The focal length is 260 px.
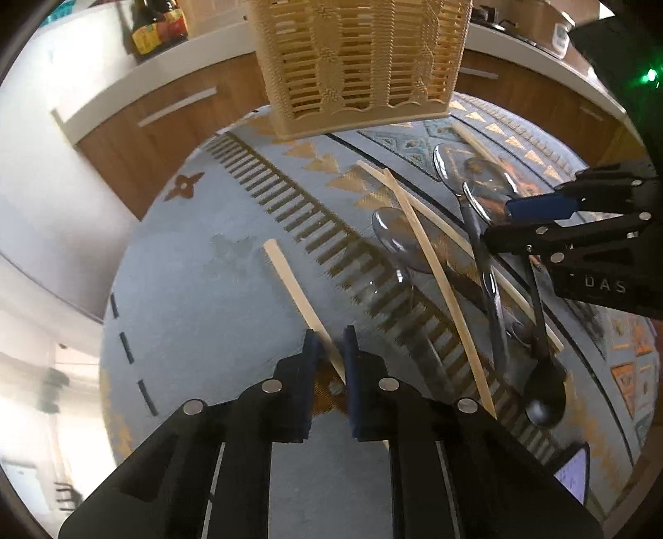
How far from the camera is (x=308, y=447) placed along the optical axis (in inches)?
4.14

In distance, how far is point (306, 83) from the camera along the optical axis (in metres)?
0.155

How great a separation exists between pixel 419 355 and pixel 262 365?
0.269 ft

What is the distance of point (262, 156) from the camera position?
0.195 metres

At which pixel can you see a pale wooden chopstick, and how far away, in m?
[296,297], 0.140 m

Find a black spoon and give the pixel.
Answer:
(543, 398)

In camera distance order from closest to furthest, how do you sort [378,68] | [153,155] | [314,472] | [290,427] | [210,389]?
[290,427]
[314,472]
[210,389]
[378,68]
[153,155]

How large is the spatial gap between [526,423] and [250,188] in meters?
0.246

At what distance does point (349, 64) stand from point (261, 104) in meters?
0.225

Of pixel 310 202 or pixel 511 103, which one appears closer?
pixel 310 202

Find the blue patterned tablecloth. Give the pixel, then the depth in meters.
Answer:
(198, 299), 0.144 meters

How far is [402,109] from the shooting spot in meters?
0.194

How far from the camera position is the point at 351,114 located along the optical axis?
0.190m

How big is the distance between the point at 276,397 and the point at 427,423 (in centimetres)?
4.8

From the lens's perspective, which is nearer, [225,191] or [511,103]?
[225,191]

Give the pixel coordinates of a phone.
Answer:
(574,473)

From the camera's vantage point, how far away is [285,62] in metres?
0.135

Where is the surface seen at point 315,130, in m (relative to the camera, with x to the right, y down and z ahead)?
(-0.014, -0.127, 0.198)

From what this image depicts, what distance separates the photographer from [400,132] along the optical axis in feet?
0.650

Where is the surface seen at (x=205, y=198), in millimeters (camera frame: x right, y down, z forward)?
(-100, -61, 180)

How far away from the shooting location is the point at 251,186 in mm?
180
